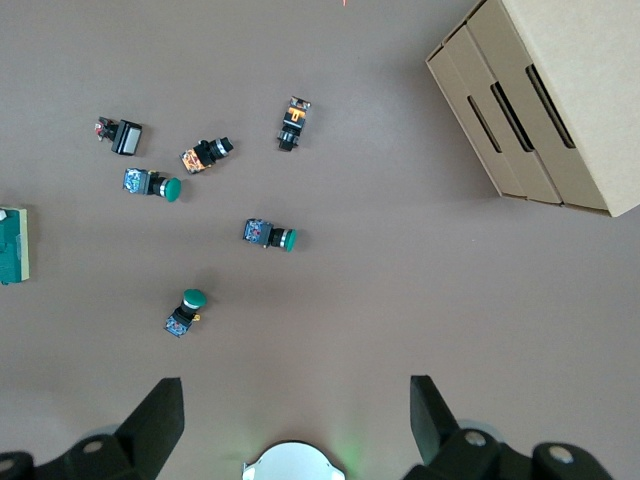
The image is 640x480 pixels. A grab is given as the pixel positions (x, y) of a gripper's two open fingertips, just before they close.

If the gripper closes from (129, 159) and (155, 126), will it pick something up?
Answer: No

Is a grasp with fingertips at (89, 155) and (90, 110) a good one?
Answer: No

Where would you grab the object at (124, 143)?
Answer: [[118, 159], [120, 114]]

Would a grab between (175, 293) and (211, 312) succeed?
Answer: Yes

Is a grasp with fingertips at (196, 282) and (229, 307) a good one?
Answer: No

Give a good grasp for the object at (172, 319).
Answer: [[172, 299], [206, 323]]

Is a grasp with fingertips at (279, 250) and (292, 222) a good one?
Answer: Yes

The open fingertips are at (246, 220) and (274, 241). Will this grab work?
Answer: No

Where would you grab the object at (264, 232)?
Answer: [[266, 249], [275, 216]]

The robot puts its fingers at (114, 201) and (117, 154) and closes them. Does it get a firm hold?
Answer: No

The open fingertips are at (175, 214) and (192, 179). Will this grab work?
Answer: No

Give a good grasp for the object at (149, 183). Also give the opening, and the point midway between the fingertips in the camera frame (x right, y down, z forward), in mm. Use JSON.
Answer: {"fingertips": [[153, 200], [159, 165]], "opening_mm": 57, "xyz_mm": [-264, -92, 611]}

